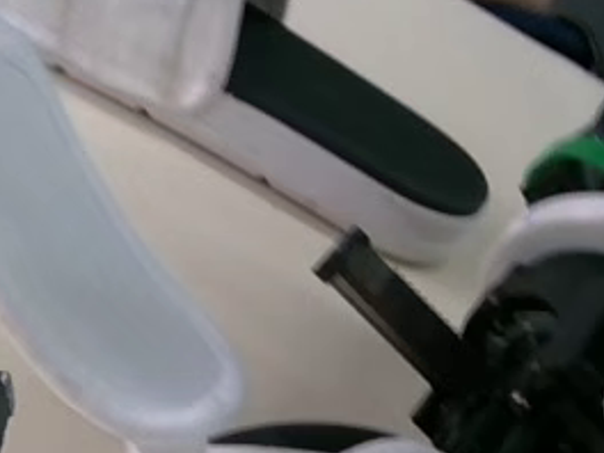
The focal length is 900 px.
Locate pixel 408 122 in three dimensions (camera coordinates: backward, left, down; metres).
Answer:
(-0.373, -0.042, -0.041)

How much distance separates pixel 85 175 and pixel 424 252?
221 millimetres

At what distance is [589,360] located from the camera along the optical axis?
17.7 centimetres

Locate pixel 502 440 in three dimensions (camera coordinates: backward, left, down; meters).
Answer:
(-0.185, -0.041, 0.044)

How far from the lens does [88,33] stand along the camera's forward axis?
0.317m

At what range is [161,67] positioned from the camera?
12.51 inches

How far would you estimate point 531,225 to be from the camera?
215 mm

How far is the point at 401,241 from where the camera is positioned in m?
0.338

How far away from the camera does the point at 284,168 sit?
0.330 meters

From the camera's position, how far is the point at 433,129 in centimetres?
38.1

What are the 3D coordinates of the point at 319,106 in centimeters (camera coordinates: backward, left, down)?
(-33.9, -0.6, -4.3)

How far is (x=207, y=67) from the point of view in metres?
0.316

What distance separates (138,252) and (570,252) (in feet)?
0.349

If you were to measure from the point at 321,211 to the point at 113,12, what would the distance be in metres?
0.101

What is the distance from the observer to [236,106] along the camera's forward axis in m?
0.323
